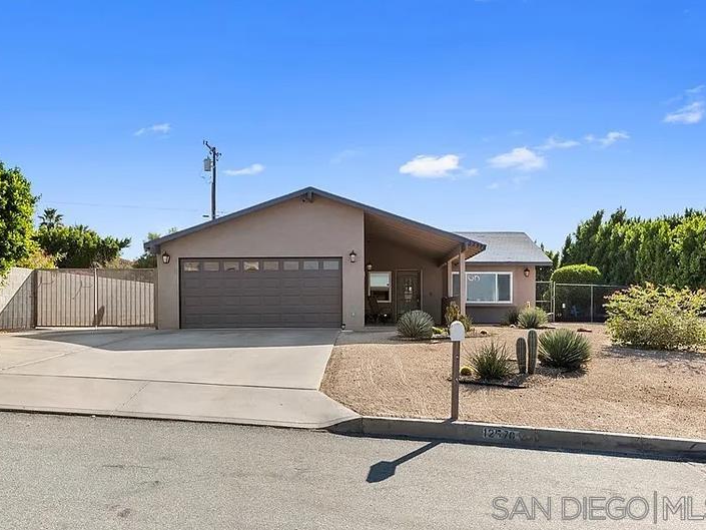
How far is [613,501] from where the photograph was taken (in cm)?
507

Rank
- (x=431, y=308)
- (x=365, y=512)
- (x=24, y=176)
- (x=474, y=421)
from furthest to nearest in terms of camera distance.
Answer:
(x=431, y=308)
(x=24, y=176)
(x=474, y=421)
(x=365, y=512)

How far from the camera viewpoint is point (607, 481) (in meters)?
5.59

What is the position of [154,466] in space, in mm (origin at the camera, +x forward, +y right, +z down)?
(5651, -1846, 1874)

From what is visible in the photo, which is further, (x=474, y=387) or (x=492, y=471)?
(x=474, y=387)

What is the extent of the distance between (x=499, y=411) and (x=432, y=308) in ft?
56.4

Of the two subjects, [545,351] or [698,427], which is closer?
[698,427]

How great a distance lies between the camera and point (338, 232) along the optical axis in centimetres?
1847

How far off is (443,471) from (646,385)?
17.6 ft

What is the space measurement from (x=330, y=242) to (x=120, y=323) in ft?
26.1

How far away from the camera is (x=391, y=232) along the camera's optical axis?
21089mm

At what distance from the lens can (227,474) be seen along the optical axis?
5.47 m

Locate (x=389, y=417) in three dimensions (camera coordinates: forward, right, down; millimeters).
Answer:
(7366, 438, 1850)

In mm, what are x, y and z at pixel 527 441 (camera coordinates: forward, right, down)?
(6935, 1995, 2018)

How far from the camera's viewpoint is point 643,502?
506cm

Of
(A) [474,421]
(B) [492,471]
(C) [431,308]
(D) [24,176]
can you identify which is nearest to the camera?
(B) [492,471]

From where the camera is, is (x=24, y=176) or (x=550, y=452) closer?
(x=550, y=452)

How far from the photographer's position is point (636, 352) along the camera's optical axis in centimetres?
1273

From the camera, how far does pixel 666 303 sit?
43.6 feet

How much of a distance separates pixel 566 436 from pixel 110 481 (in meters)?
4.80

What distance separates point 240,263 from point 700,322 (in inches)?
485

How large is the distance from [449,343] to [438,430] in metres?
7.82

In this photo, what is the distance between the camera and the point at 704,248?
22.7m
